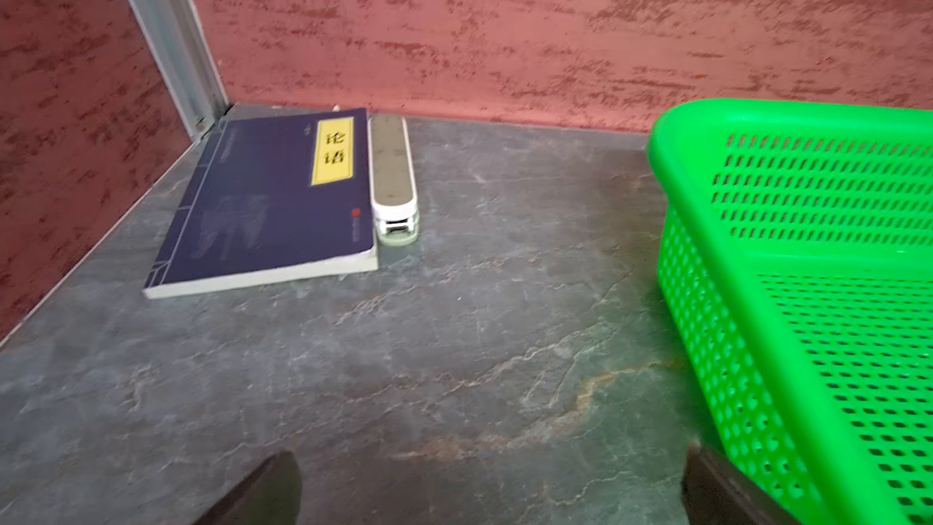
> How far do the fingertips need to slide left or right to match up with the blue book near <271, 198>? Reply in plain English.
Lining my fingers up with the blue book near <271, 198> takes a sideways move of 159mm left.
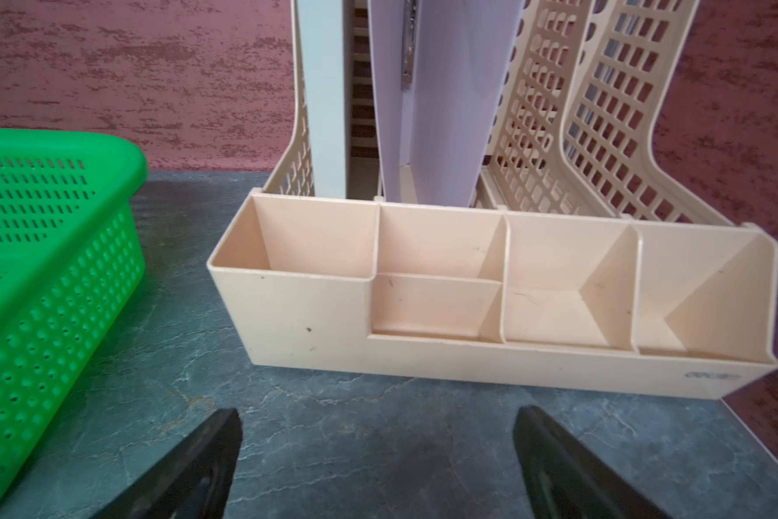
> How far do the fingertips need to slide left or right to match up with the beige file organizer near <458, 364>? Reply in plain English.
Lining my fingers up with the beige file organizer near <458, 364> takes a sideways move of 53mm right.
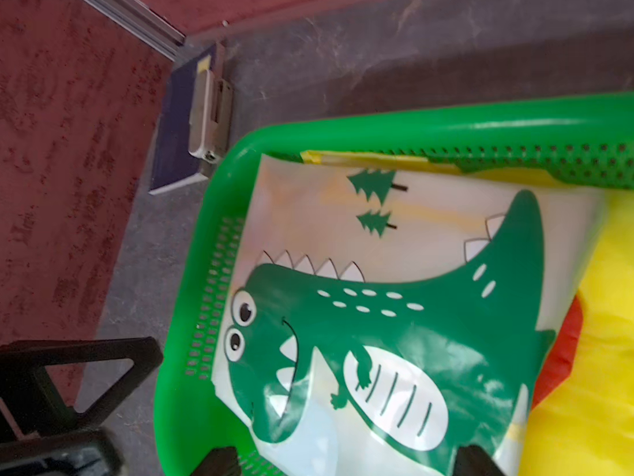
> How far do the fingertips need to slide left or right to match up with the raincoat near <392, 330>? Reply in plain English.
Lining my fingers up with the raincoat near <392, 330> takes a sideways move of 30mm right.
